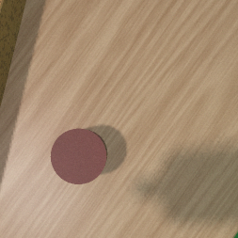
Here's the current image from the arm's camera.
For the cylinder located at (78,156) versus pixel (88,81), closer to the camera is the cylinder located at (78,156).
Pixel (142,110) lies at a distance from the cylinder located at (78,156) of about 66 mm.
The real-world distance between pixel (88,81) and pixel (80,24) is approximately 46 mm.
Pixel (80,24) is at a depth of 248 mm.
